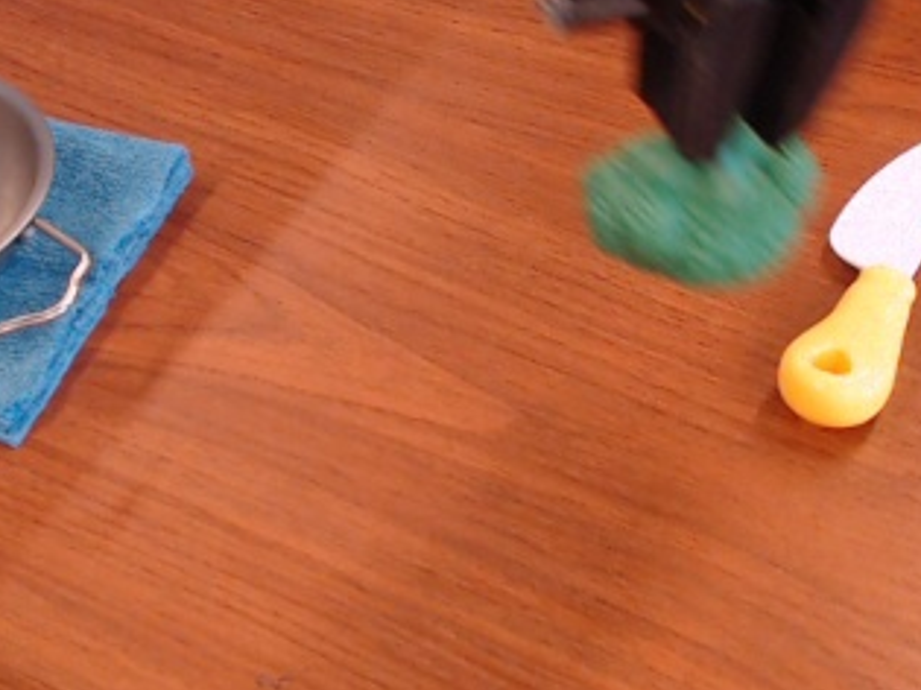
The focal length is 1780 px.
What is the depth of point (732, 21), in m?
0.350
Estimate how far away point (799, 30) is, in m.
0.376
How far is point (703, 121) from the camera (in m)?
0.372
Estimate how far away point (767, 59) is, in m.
0.390
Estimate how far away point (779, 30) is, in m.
0.383
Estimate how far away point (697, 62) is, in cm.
35.6
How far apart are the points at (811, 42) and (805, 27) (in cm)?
0.3
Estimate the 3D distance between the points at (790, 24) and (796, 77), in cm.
1.1
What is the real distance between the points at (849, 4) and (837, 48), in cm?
1.2
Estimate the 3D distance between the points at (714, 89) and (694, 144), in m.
0.017
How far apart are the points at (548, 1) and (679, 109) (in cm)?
4.1
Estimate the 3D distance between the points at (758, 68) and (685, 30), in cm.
4.5
